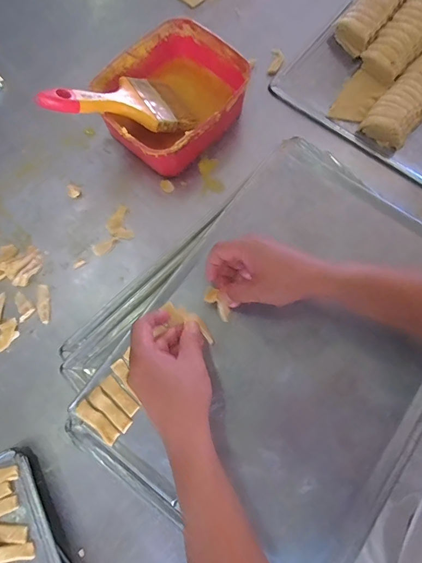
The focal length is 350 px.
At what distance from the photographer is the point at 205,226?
1.560ft

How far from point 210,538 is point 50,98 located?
0.480 m

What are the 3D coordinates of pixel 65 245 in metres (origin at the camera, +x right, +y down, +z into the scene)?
(-0.206, -0.051, 0.489)

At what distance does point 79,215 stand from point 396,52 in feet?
1.763

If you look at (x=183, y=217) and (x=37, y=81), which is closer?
(x=183, y=217)

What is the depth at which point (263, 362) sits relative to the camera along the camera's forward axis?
0.417 m

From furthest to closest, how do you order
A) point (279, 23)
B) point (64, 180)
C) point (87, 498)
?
point (279, 23) > point (64, 180) > point (87, 498)

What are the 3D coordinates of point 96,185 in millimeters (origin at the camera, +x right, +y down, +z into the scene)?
(-171, -143, 515)

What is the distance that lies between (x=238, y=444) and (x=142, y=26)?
66.5 cm

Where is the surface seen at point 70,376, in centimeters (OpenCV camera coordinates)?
(-17.4, 11.8, 42.9)

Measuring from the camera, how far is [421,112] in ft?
1.643

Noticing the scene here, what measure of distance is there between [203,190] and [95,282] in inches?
7.91

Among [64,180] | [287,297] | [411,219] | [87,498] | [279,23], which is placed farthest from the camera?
[279,23]

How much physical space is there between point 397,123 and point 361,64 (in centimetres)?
12.0

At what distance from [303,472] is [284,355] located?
0.417 ft

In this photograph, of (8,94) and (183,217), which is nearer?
(183,217)

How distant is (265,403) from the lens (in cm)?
40.7

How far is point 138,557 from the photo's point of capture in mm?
390

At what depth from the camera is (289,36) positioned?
57.1 cm

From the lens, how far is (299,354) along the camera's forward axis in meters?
0.412

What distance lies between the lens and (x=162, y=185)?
510 millimetres

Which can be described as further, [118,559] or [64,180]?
[64,180]

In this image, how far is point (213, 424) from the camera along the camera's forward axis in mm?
398
